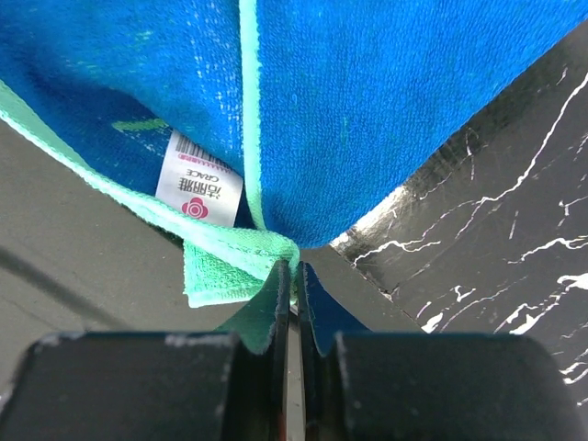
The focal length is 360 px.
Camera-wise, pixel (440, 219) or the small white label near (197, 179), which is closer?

The small white label near (197, 179)

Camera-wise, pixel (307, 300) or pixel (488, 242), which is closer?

Pixel (307, 300)

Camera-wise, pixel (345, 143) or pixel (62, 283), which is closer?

Pixel (345, 143)

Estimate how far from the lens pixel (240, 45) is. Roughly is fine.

About 12 cm

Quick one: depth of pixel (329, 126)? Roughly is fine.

About 13 cm

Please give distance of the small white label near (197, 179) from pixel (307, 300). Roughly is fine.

About 6 cm

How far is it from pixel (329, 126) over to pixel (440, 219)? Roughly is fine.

About 7 cm

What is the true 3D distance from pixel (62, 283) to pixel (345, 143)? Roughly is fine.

About 13 cm

